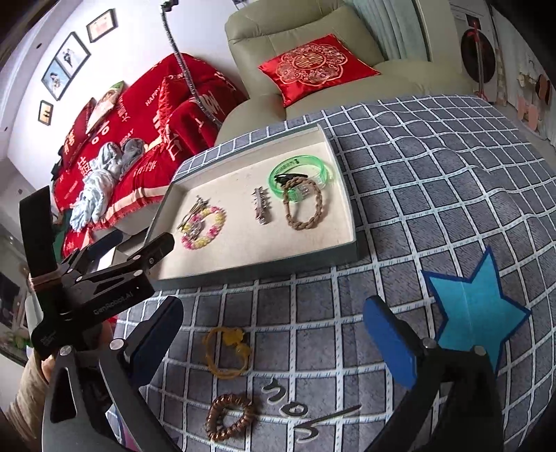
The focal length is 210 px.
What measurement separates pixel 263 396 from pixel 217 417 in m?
0.056

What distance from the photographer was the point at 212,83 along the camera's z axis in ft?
3.419

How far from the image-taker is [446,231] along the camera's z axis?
15.4cm

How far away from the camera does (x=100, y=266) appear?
50.47 inches

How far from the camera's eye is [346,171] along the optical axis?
0.248 metres

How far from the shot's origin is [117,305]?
0.112 meters

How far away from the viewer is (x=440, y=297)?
13.0 centimetres

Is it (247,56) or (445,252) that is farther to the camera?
(247,56)

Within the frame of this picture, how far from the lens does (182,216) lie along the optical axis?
0.343 meters

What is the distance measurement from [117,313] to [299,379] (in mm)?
147

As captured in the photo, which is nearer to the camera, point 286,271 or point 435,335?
point 435,335

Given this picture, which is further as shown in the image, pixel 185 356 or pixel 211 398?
pixel 185 356

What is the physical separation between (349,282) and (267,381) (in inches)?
4.45

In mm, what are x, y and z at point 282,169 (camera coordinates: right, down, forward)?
(14, -92, 278)

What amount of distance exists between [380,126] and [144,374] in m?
0.378

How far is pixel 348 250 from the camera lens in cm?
16.4

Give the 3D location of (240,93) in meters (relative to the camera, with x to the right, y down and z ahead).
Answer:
(-0.224, -1.033, 1.272)

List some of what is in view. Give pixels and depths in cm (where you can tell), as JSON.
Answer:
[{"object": "green bangle", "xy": [301, 175]}, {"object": "brown spiral tie", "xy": [228, 419]}, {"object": "yellow hair tie", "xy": [226, 355]}, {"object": "cream-lined tray", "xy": [323, 240], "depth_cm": 20.8}, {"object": "pink-yellow bead bracelet", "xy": [203, 227]}, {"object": "silver clip", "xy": [261, 207], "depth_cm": 25.9}]
